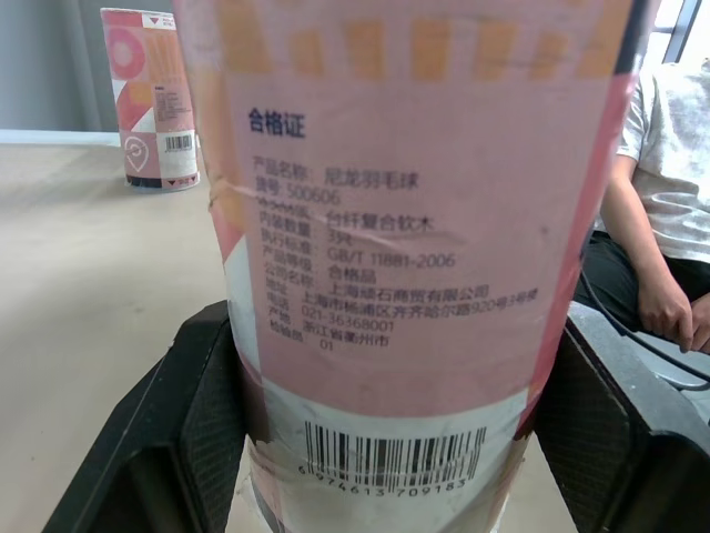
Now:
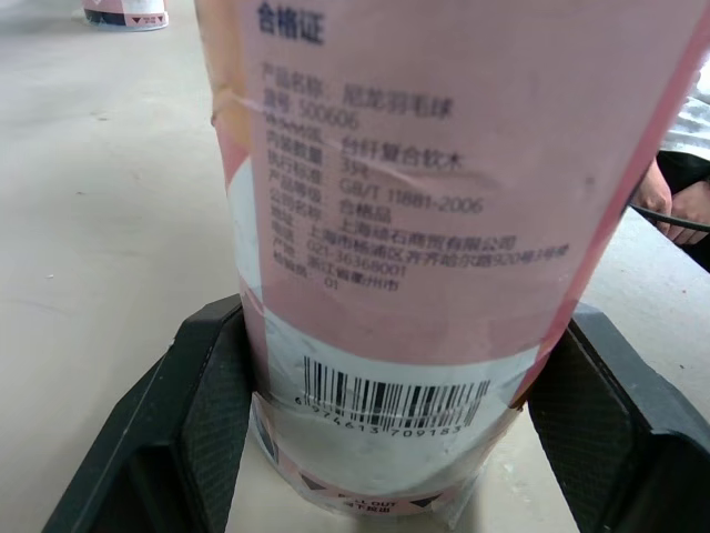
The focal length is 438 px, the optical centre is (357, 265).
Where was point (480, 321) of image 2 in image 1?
moved
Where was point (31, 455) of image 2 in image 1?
out of view
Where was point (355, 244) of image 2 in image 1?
moved
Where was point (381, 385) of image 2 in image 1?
moved
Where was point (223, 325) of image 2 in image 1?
on the gripper
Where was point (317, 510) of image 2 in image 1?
out of view
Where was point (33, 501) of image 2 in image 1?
out of view
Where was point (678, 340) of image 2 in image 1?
out of view
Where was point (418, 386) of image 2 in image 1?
moved
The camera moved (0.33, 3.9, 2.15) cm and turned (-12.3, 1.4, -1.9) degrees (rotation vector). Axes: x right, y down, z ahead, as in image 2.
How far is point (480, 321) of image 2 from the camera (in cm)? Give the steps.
Match in image 1: it moved, so can't triangulate
Depth by eye ≈ 5.7 cm
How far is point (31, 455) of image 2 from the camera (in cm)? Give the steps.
Match in image 1: out of view, so can't triangulate
Depth by eye ≈ 9.3 cm
